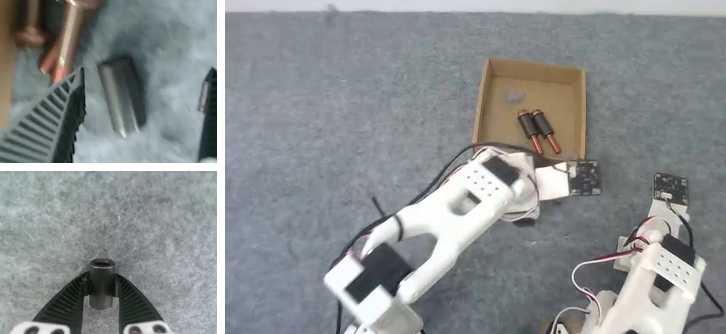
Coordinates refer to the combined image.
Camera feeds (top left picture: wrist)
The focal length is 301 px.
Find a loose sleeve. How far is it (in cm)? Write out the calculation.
Position in the image: (122, 96)
Endpoints: (115, 57), (134, 131)
Size in pixels = sqrt((134 - 115)^2 + (131 - 57)^2) = 76 px
True size: about 3.9 cm
Distance = focal length * true size / size in pixels = 301 * 3.9 / 76 = 15.4 cm
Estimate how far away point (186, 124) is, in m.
0.15
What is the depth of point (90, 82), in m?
0.16
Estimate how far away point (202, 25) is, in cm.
14.2
